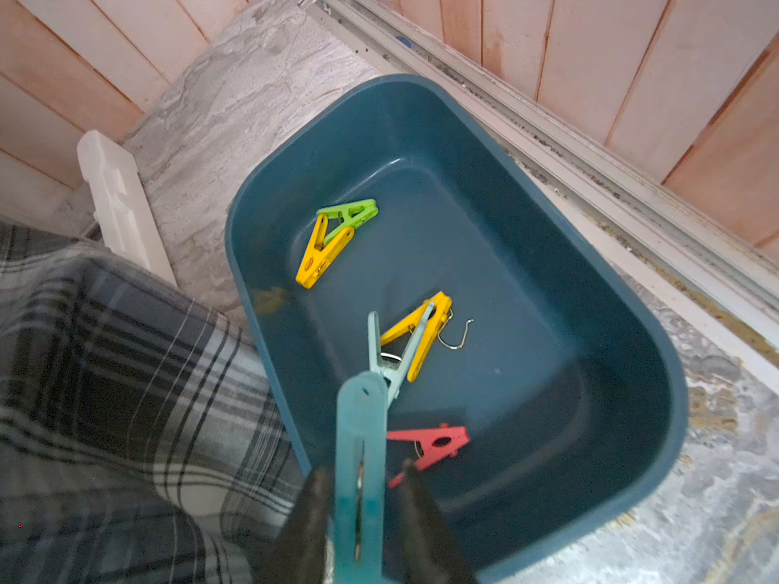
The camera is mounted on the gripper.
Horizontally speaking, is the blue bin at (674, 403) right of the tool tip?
yes
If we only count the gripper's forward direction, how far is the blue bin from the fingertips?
around 0.033 meters
